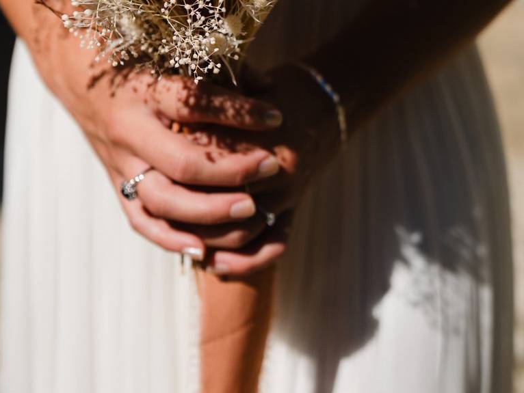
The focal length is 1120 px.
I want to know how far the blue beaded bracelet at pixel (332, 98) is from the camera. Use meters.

about 0.597 m

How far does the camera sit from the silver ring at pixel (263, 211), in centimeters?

about 57.6 cm

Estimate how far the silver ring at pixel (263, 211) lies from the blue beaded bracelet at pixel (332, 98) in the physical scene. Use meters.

about 0.075 m

